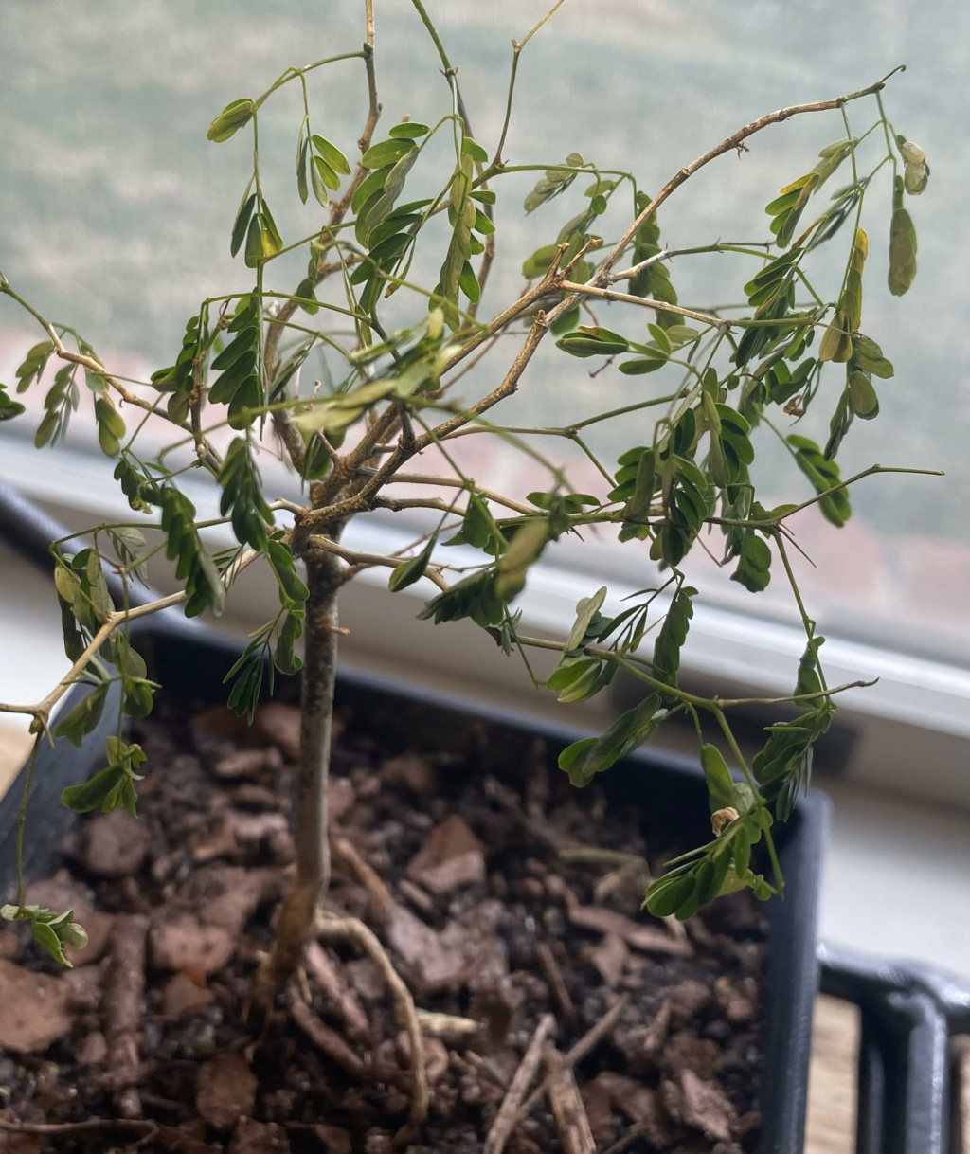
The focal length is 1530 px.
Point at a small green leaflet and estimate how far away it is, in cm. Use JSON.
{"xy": [611, 742], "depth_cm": 28.0}
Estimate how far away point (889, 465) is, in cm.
47.8
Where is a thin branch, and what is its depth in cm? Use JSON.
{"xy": [701, 162], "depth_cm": 29.1}
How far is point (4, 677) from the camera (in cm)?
49.2
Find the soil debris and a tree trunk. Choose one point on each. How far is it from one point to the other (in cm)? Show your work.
Soil debris: at (225, 1090), depth ≈ 35.6 cm
Tree trunk: at (308, 784), depth ≈ 35.2 cm
Gap in the image plane ≈ 7.5 cm
Depth gap = 35.6 − 35.2 = 0.4 cm
Total distance = √(gap in the image plane² + depth gap²) = √(7.5² + 0.4²) = 7.5 cm
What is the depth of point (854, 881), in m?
0.472
